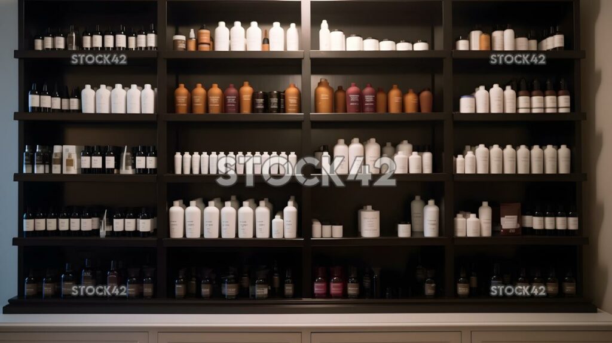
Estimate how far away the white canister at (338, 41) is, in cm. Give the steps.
Opposite edges: (337, 30), (337, 50)
Actual size: about 12.3 cm
Apparent size = 50 - 30 = 20 px
Focal length: about 460 px
Distance from the camera = focal length * actual size / apparent size = 460 * 12.3 / 20 = 282.9 cm
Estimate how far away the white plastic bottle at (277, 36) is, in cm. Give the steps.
Opposite edges: (276, 21), (276, 50)
Actual size: about 17.5 cm
Apparent size = 50 - 21 = 29 px
Distance from the camera = focal length * actual size / apparent size = 460 * 17.5 / 29 = 277.6 cm
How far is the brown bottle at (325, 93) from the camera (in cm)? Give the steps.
Opposite edges: (323, 78), (323, 113)
Actual size: about 21.4 cm
Apparent size = 113 - 78 = 35 px
Distance from the camera = focal length * actual size / apparent size = 460 * 21.4 / 35 = 281.3 cm
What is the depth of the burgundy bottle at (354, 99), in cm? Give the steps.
Opposite edges: (353, 82), (353, 113)
Actual size: about 18.5 cm
Apparent size = 113 - 82 = 31 px
Distance from the camera = focal length * actual size / apparent size = 460 * 18.5 / 31 = 274.5 cm
